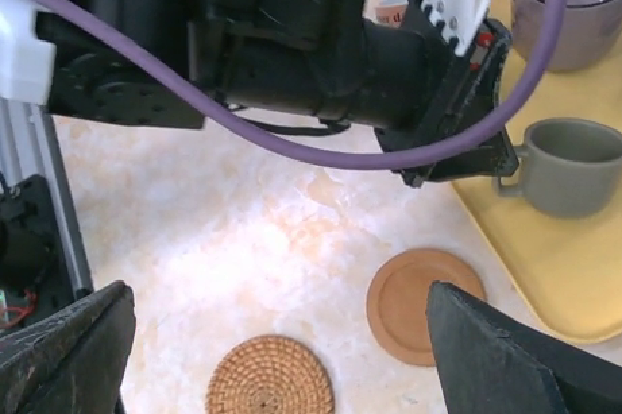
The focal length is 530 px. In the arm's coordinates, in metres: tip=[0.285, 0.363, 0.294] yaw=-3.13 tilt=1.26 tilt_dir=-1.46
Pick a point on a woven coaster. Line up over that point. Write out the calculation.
Woven coaster: at (267, 393)
Where the gripper would land: (395, 372)
Error right in the picture ≈ -0.101 m
Error up in the picture ≈ -0.014 m
Picture right, in the arm's axes = (cos(yaw), sin(yaw)) = (cos(-3.13), sin(-3.13)) = (-1.000, -0.012)
Picture up, in the arm's axes = (-sin(yaw), cos(yaw)) = (0.012, -1.000)
Move = error right · picture right + error up · picture up = -0.101 · (-1.000, -0.012) + (-0.014) · (0.012, -1.000) = (0.101, 0.015) m
Goal = tip + move = (0.285, 0.363) + (0.101, 0.015) = (0.386, 0.378) m
Length of the move = √(0.101² + 0.015²) = 0.102 m
Already lined up (within 0.02 m)? 0.102 ≥ 0.02, so no
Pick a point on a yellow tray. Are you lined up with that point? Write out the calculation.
Yellow tray: at (601, 274)
Where the gripper would land: (395, 372)
Error right in the picture ≈ 0.152 m
Error up in the picture ≈ 0.063 m
Picture right, in the arm's axes = (cos(yaw), sin(yaw)) = (cos(-3.13), sin(-3.13)) = (-1.000, -0.012)
Picture up, in the arm's axes = (-sin(yaw), cos(yaw)) = (0.012, -1.000)
Move = error right · picture right + error up · picture up = 0.152 · (-1.000, -0.012) + 0.063 · (0.012, -1.000) = (-0.151, -0.065) m
Goal = tip + move = (0.285, 0.363) + (-0.151, -0.065) = (0.134, 0.298) m
Length of the move = √((-0.151)² + (-0.065)²) = 0.164 m
Lined up (within 0.02 m)? 0.164 ≥ 0.02, so no
